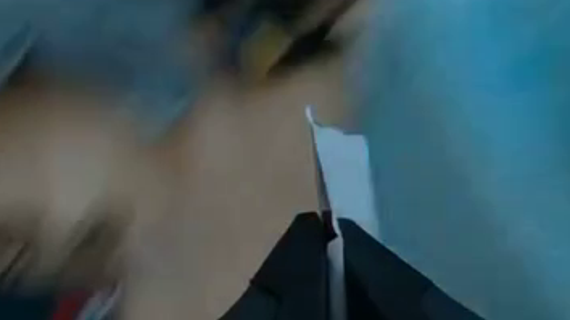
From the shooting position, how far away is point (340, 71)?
0.595 m

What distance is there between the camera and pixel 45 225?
42.2 centimetres

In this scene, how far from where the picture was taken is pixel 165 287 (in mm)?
410

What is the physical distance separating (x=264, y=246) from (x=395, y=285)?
1.236 feet

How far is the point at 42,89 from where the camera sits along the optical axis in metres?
0.508

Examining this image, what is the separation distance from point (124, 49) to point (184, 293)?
23.9 centimetres

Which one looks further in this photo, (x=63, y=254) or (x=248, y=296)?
(x=63, y=254)

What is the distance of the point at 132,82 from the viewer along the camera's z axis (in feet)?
1.650

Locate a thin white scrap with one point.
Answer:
(345,174)

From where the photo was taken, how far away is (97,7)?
49.0cm

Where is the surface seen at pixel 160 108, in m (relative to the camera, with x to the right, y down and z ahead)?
(-0.120, -0.050, 0.502)

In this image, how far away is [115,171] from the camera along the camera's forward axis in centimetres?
46.5

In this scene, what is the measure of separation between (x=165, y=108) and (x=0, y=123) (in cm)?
15.1

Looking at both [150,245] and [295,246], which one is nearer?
[295,246]

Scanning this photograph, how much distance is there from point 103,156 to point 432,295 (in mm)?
442

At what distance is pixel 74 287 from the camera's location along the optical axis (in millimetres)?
373

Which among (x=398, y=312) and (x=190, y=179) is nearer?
(x=398, y=312)

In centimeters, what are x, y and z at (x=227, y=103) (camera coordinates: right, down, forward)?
(-5.9, -5.8, 53.6)
